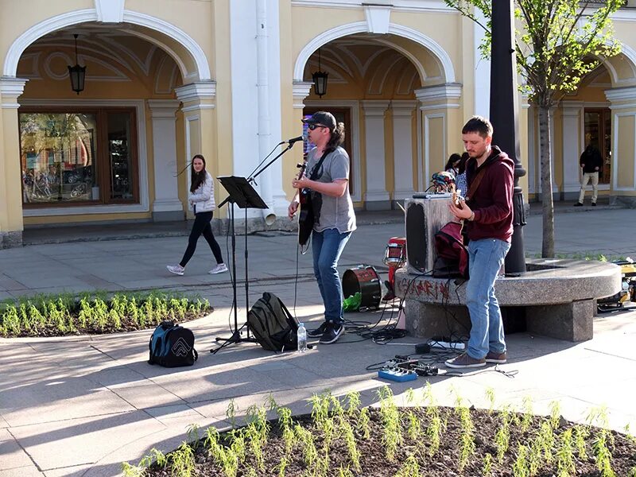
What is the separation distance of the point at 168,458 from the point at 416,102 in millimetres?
20167

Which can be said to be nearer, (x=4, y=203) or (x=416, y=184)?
(x=4, y=203)

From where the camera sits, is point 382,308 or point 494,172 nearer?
point 494,172

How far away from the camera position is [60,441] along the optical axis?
198 inches

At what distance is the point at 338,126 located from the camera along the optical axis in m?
7.60

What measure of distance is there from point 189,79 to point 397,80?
715 cm

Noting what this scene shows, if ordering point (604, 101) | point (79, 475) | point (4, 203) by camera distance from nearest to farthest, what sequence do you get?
point (79, 475) → point (4, 203) → point (604, 101)

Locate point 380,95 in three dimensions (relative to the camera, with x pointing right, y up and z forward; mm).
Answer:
(1577, 3607, 23688)

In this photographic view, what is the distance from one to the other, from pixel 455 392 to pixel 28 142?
17.1 metres

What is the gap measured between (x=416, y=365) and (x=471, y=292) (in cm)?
63

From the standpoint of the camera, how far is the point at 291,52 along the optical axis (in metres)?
18.2

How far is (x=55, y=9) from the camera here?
53.1ft

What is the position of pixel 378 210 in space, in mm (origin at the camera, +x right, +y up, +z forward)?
(1505, 708, 23500)

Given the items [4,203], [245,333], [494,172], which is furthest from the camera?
[4,203]

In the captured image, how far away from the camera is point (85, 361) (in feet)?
23.4

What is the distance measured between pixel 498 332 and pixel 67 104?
16.1 metres

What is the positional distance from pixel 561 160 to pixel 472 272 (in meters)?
20.8

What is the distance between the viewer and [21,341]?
311 inches

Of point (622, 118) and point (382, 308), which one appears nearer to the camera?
point (382, 308)

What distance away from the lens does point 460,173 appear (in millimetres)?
9734

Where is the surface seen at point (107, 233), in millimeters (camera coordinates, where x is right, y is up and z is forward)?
(-4133, 102, 18422)

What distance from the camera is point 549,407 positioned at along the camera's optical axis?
5.45m

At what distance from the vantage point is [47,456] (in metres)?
4.77
